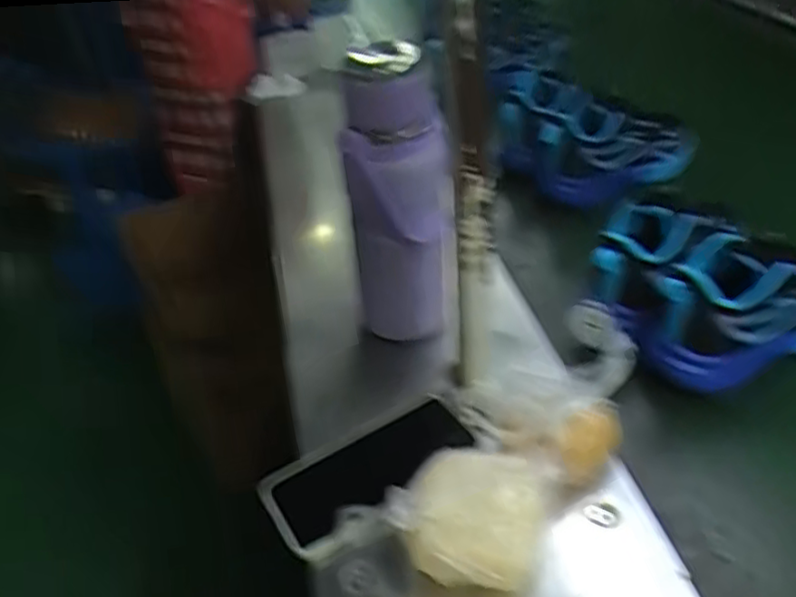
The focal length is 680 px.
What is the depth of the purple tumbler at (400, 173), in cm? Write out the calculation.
Edge pixels: (378, 42), (421, 339)
Real size ≈ 26.5 cm
Apparent size = √((421 − 378)² + (339 − 42)²) = 300 px
Distance = focal length × real size / apparent size = 680 × 26.5 / 300 = 60.1 cm
